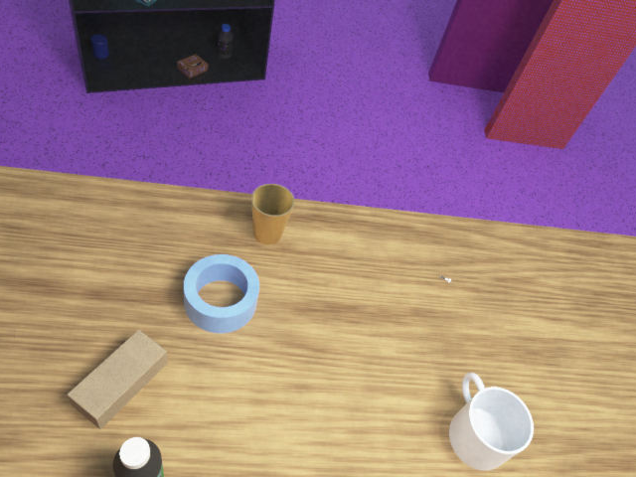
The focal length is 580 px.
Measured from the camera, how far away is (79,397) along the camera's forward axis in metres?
0.742

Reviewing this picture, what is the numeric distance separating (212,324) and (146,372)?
11.3 cm

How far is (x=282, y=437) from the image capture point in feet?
2.596

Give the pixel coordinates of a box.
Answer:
(118, 379)

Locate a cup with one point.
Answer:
[273, 205]

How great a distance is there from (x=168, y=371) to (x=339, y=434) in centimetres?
25.5

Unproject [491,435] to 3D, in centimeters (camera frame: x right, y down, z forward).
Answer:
(25.5, 29.0, 83.8)

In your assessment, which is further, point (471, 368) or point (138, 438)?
point (471, 368)

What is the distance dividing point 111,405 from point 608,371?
30.43 inches

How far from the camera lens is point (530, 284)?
102.5cm

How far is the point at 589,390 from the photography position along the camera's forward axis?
3.005 feet

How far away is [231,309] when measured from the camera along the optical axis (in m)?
0.841

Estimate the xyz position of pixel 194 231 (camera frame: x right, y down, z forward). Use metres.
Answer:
(-0.205, -0.012, 0.970)

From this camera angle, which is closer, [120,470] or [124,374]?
[120,470]

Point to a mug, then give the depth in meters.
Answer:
(492, 423), 0.849 meters

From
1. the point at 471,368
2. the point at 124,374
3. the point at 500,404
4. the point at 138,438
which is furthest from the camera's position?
the point at 471,368

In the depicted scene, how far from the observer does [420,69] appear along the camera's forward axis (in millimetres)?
2484

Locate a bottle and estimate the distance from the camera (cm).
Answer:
[138,459], 62.9 cm

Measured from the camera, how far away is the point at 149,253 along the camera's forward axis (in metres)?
0.929

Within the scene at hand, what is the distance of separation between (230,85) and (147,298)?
147.5cm

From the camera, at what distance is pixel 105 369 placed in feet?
2.522
